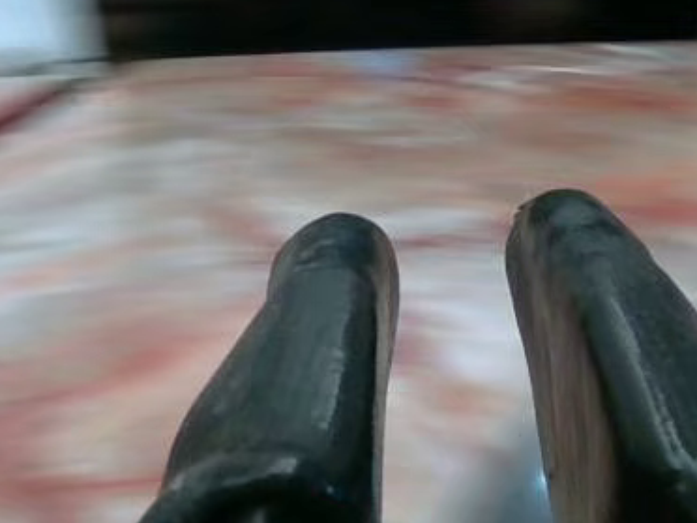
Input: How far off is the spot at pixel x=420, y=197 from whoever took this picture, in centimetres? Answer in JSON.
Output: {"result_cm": 47.2}
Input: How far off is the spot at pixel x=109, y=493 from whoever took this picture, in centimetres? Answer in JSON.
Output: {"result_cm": 24.9}
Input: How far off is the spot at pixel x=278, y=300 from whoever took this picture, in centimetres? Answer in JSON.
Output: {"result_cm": 7.6}
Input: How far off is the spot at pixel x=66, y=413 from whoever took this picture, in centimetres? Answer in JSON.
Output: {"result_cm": 29.4}
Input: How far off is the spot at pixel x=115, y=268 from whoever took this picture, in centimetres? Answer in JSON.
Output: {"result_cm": 41.7}
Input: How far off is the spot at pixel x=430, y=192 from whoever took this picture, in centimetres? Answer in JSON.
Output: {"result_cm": 48.2}
